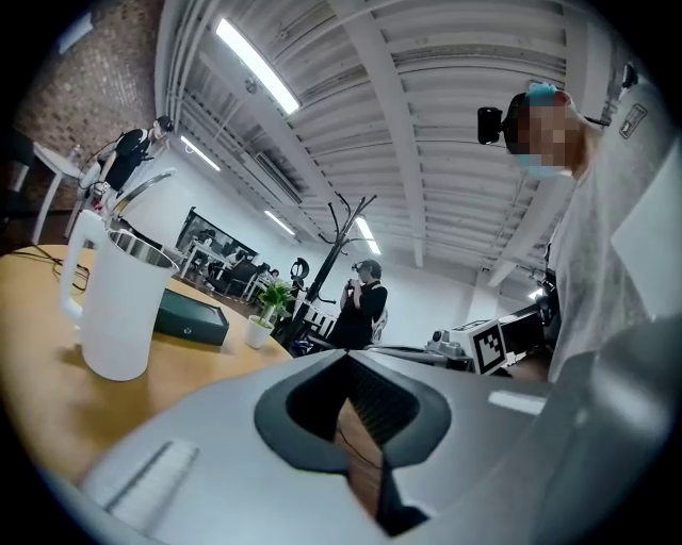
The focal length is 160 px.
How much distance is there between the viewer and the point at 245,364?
1.370 feet

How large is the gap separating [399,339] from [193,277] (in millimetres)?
4711

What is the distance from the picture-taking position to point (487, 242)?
7.044ft

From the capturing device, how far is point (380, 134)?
154.4cm

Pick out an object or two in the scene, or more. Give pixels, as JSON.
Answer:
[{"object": "teapot", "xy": [118, 308]}]

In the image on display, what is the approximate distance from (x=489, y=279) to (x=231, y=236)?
6716 millimetres

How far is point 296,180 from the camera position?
3101mm

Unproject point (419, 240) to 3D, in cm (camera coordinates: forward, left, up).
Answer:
(269.3, -134.7, 55.8)

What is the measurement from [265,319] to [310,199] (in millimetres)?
3585

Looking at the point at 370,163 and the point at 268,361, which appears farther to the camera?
the point at 370,163

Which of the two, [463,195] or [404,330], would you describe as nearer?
[463,195]

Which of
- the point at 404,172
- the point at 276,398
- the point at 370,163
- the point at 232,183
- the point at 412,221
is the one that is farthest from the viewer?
the point at 232,183

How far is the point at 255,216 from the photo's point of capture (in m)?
4.58

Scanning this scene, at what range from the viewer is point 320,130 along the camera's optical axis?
1792 mm

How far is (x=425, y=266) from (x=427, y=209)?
5.225 feet

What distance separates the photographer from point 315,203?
12.101ft

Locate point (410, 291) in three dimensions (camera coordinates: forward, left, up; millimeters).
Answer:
(3431, -1497, -448)

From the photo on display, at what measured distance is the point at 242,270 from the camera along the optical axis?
8.494ft
